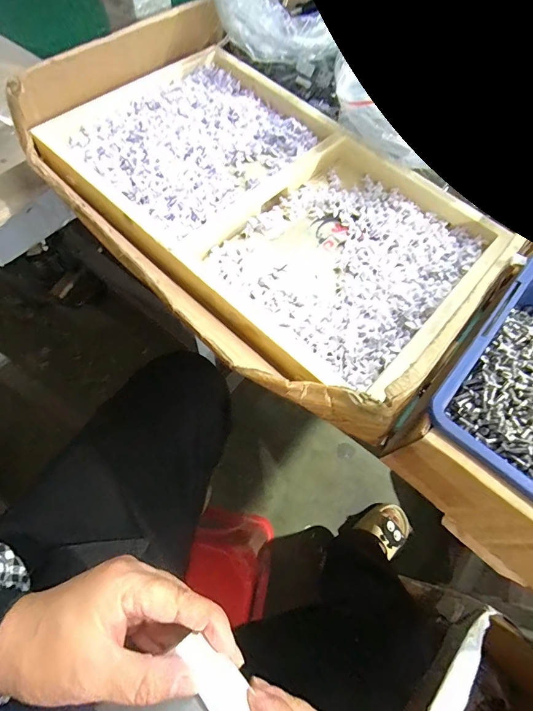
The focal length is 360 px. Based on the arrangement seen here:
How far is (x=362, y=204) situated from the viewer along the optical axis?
29.4 cm

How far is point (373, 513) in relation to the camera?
0.87 m

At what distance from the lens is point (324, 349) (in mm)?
235

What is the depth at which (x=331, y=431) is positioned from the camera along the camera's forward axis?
3.214 feet

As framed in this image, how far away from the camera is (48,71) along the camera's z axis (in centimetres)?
25.7

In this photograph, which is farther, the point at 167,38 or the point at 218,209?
the point at 167,38

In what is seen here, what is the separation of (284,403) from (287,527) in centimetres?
30.8

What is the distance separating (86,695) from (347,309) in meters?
0.25

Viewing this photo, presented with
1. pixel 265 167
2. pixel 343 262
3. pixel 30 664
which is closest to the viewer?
pixel 30 664

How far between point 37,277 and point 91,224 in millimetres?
1021

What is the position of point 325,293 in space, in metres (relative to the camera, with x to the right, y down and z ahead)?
(0.042, -0.044, 0.255)

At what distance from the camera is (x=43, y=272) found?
107.2 centimetres

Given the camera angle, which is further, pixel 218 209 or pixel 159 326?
pixel 159 326

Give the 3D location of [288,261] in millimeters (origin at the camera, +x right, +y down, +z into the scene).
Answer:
(17, -70, 270)

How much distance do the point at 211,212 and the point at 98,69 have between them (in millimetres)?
145

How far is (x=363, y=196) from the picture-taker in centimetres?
29.6

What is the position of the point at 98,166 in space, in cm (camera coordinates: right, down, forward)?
(-12.8, -14.4, 27.5)

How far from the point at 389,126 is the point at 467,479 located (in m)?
0.24

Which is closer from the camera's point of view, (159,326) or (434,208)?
(434,208)

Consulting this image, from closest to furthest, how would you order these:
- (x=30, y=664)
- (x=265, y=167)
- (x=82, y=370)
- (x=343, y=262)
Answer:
(x=30, y=664)
(x=343, y=262)
(x=265, y=167)
(x=82, y=370)

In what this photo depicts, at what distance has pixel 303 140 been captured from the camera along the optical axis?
0.31 metres

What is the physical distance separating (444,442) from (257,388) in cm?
82.6

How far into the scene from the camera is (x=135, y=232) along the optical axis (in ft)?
0.83
